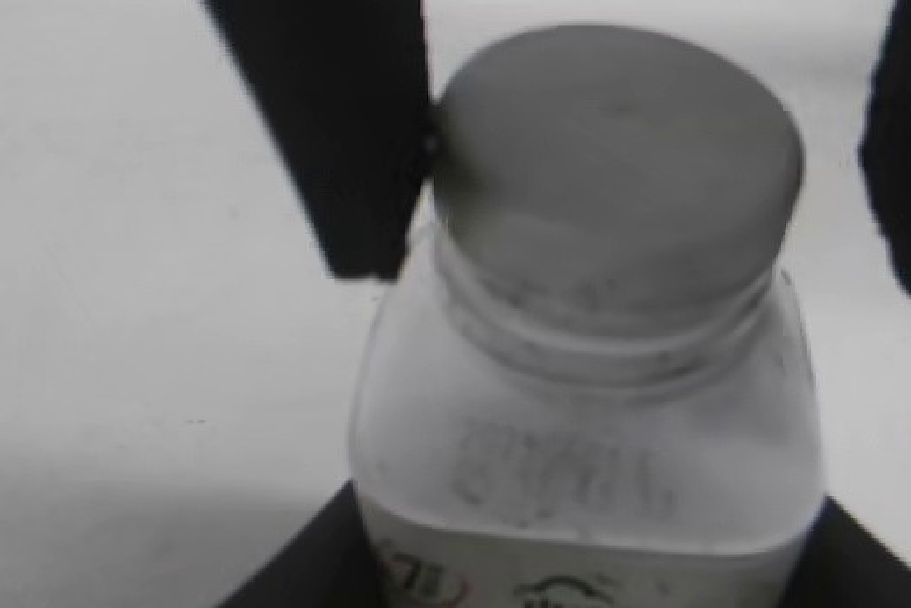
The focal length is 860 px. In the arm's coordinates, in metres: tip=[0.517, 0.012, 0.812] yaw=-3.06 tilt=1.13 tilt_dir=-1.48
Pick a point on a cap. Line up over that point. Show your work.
Cap: pixel (622, 166)
Where the gripper would land: (577, 534)
Offset right in the picture: about 0.004 m
Offset up in the picture: about 0.009 m
Picture right, in the arm's axes = (cos(yaw), sin(yaw)) = (cos(-3.06), sin(-3.06)) = (-0.997, -0.082)
Picture up, in the arm's axes = (-sin(yaw), cos(yaw)) = (0.082, -0.997)
Move = offset right * picture right + offset up * picture up = 0.004 * (-0.997, -0.082) + 0.009 * (0.082, -0.997) = (-0.003, -0.009) m
New position = tip + move = (0.517, 0.012) + (-0.003, -0.009) = (0.514, 0.003) m
Distance to move = sqrt((-0.003)^2 + (-0.009)^2) = 0.009 m
Lined up before moving (within 0.02 m)? 0.009 < 0.02, so yes
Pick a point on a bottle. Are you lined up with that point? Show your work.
Bottle: pixel (587, 484)
Where the gripper would land: (577, 534)
Offset right in the picture: about 0.001 m
Offset up in the picture: about -0.012 m (as if seen from straight overhead; perspective puts the point's pixel above the landing spot)
Picture right, in the arm's axes = (cos(yaw), sin(yaw)) = (cos(-3.06), sin(-3.06)) = (-0.997, -0.082)
Picture up, in the arm's axes = (-sin(yaw), cos(yaw)) = (0.082, -0.997)
Move = offset right * picture right + offset up * picture up = 0.001 * (-0.997, -0.082) + (-0.012) * (0.082, -0.997) = (-0.002, 0.012) m
New position = tip + move = (0.517, 0.012) + (-0.002, 0.012) = (0.515, 0.024) m
Distance to move = sqrt((-0.002)^2 + 0.012^2) = 0.012 m
Lined up (within 0.02 m)? 0.012 < 0.02, so yes
